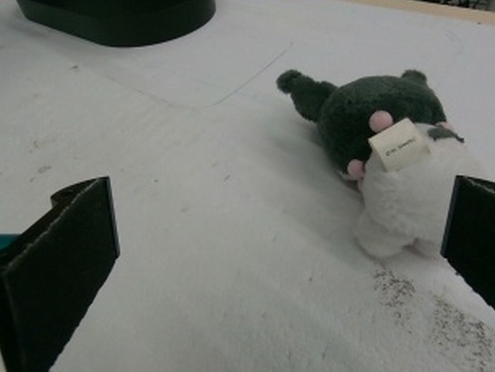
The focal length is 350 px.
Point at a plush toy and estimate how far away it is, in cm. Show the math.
Pixel: (408, 194)
Opposite edges: (373, 254), (449, 131)
Apparent size = sqrt((449 - 373)^2 + (254 - 131)^2) = 145 px
Physical size ≈ 6.2 cm
Distance = focal length * physical size / apparent size = 350 * 6.2 / 145 = 15.0 cm
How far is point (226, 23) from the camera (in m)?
0.372
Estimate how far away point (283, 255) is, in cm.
17.3
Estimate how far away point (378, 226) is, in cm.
15.1
